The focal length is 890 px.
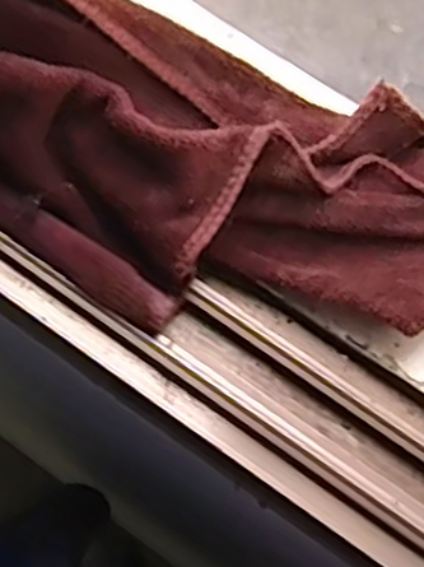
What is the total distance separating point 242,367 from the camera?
0.351 m

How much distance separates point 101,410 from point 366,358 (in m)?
0.710

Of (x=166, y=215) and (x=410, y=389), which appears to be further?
(x=410, y=389)

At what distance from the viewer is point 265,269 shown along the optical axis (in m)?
0.349

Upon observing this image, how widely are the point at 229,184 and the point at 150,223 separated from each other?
0.111 ft

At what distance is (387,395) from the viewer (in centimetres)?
35.5

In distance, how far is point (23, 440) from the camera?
3.455ft

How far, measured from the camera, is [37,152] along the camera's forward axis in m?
0.322

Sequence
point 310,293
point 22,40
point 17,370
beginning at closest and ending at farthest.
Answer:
point 22,40, point 310,293, point 17,370

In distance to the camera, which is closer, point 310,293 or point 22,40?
point 22,40

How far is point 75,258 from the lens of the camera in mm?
329

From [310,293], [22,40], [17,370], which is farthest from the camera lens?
[17,370]

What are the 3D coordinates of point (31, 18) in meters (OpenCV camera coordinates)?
(-0.063, -0.093, 0.307)

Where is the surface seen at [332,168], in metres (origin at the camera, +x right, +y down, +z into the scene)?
(0.049, -0.046, 0.360)

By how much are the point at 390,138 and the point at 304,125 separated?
0.116 ft

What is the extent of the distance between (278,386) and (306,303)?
0.113 ft

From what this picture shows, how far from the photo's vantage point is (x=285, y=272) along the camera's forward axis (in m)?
0.347

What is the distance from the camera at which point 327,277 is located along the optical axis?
1.127 feet

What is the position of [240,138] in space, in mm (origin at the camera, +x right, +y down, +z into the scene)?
(11, -55, 336)

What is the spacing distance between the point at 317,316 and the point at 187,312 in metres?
0.052

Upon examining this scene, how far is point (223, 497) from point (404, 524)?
0.687 meters

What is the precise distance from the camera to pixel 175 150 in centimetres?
31.8
